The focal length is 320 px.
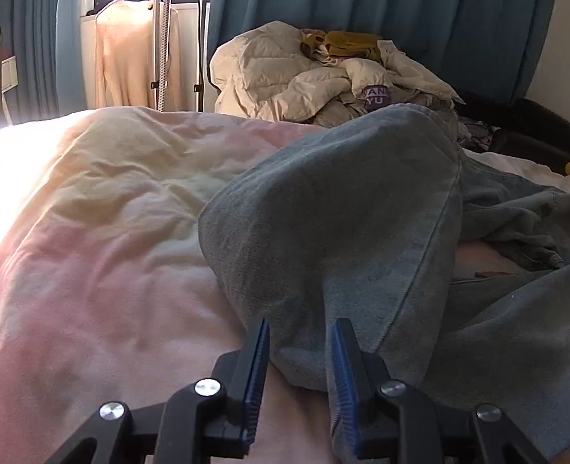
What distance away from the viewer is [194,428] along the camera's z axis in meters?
0.063

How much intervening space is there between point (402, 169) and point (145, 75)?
118.0 cm

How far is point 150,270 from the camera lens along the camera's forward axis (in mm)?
255

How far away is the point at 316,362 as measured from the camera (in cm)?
19.0

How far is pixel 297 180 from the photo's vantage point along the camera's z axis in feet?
0.813

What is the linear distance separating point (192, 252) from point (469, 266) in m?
0.293

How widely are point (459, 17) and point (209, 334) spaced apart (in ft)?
5.662

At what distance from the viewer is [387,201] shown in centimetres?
26.8

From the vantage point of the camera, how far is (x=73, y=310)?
20.3 centimetres

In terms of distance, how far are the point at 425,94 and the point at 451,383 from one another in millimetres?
1012

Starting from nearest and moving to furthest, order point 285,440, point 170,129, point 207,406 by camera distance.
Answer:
point 207,406 < point 285,440 < point 170,129

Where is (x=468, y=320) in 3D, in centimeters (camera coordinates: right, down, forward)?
(16.4, 7.7, 24.5)

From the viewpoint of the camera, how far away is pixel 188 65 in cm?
114.8

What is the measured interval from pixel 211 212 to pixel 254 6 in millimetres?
1269

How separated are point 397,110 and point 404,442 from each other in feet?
1.055

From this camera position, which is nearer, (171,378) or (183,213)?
(171,378)

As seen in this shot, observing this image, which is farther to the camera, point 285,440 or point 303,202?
point 303,202

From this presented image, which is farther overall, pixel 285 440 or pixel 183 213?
pixel 183 213

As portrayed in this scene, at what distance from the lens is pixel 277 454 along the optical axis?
159mm

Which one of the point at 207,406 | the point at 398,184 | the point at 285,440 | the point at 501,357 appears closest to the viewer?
the point at 207,406

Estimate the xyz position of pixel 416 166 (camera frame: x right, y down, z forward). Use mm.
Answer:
(127, -64, 289)

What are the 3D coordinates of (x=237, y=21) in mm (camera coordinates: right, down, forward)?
(-210, -902, 1150)

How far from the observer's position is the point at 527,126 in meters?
1.297
